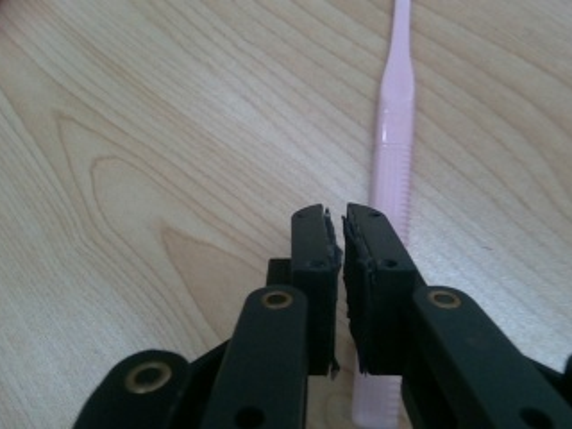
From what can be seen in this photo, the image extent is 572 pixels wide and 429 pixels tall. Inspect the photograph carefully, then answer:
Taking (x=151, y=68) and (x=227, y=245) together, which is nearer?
(x=227, y=245)

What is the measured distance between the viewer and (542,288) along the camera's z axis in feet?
0.371

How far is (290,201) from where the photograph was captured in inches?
5.27

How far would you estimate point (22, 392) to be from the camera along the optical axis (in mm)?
128

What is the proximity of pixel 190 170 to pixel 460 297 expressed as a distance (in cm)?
10.3

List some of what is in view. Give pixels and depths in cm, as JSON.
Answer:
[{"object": "toothbrush", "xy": [394, 115], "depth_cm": 13.7}]

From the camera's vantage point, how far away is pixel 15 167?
0.156m

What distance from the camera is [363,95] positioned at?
0.142m

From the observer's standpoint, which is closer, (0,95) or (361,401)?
(361,401)

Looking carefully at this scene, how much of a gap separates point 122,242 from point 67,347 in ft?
0.126

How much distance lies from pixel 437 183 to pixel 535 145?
0.117 feet

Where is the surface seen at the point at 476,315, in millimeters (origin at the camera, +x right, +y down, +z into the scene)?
(33, 18, 66)

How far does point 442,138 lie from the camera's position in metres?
0.132

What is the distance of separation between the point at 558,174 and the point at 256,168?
10.1 cm

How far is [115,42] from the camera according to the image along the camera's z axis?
0.552ft

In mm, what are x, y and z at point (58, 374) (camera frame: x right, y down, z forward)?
(-74, 52, 128)

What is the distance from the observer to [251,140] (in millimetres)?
143

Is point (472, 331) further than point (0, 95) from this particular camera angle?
No
